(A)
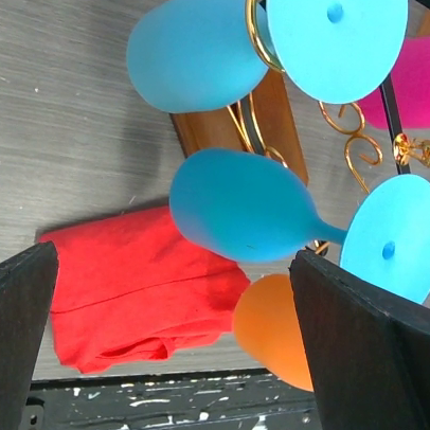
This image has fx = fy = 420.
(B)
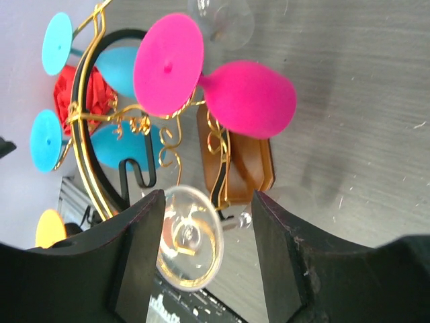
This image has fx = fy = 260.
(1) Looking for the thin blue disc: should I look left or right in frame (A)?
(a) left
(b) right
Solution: (b)
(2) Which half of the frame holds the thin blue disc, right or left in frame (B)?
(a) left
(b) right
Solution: (a)
